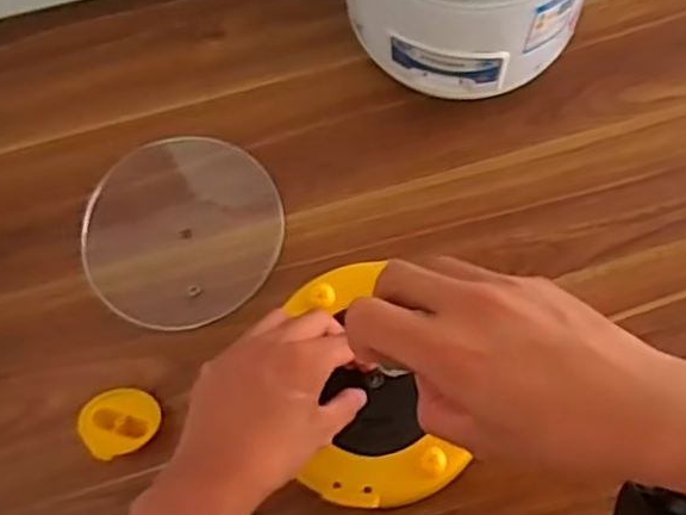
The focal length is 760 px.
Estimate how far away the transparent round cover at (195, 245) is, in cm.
62.6
